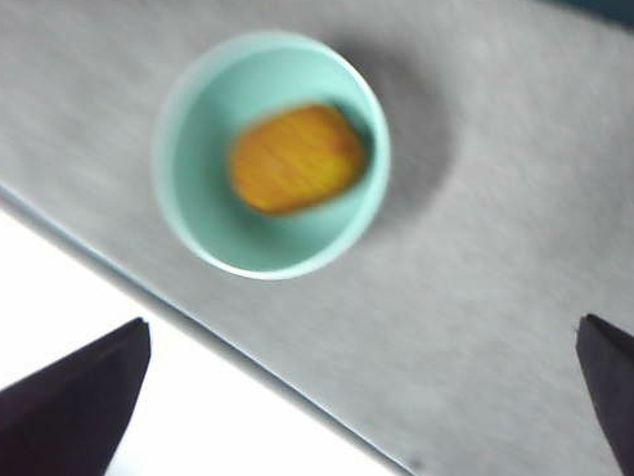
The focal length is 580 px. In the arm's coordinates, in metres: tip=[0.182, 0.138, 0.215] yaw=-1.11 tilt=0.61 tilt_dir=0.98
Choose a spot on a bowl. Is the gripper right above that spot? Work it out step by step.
Bowl: at (206, 203)
Spot straight below the gripper: (483, 305)
Error right in the image ≈ -0.139 m
Error up in the image ≈ 0.052 m
Image right, in the arm's axes = (cos(yaw), sin(yaw)) = (cos(-1.11), sin(-1.11)) = (0.445, -0.896)
Image up, in the arm's axes = (-sin(yaw), cos(yaw)) = (0.896, 0.445)
Move = error right × image right + error up × image up = -0.139 × (0.445, -0.896) + 0.052 × (0.896, 0.445) = (-0.015, 0.148) m
New position = tip + move = (0.182, 0.138) + (-0.015, 0.148) = (0.167, 0.286) m
Length of the move = √((-0.015)² + 0.148²) = 0.149 m
Lined up (within 0.02 m)? 0.149 ≥ 0.02, so no
